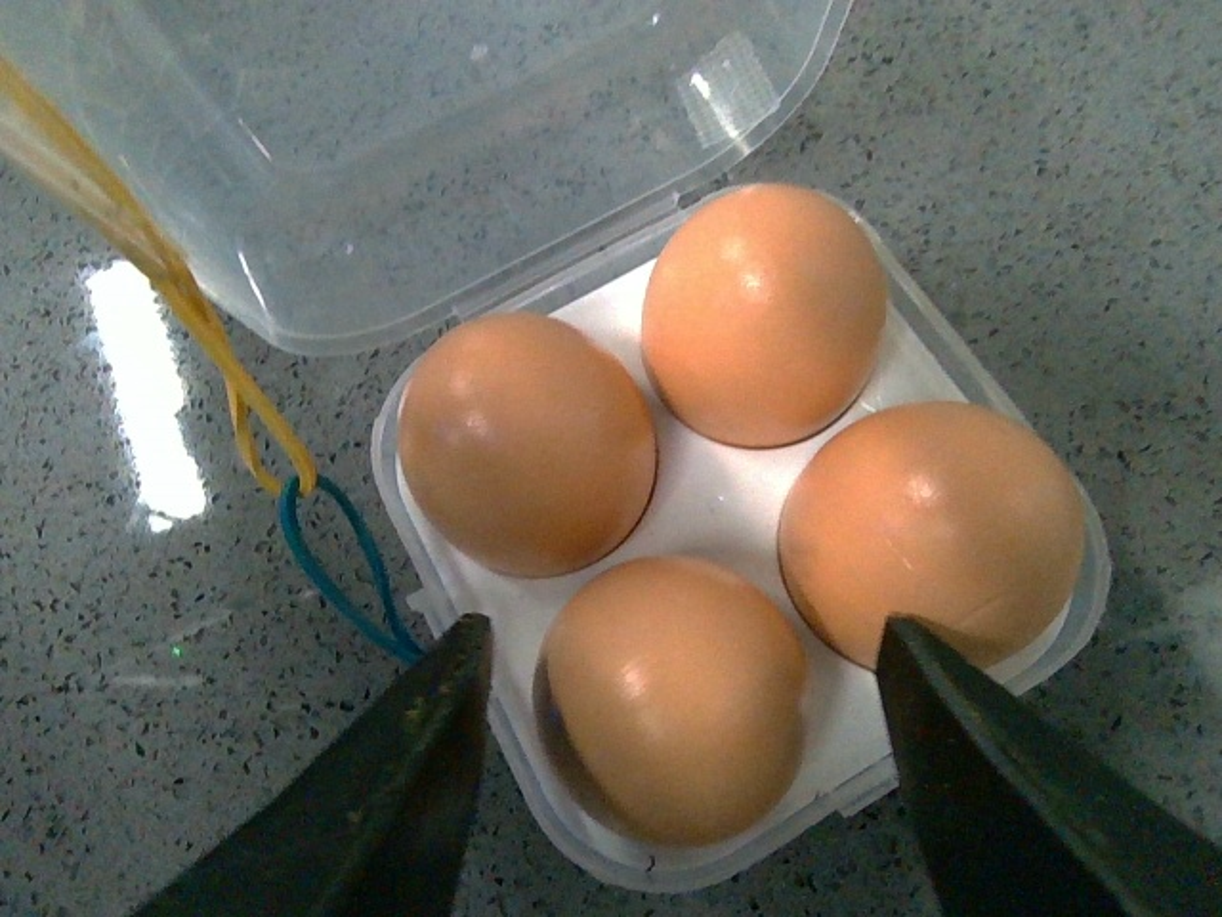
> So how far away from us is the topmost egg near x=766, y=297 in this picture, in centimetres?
11.6 centimetres
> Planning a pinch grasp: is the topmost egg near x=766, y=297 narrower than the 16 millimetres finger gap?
no
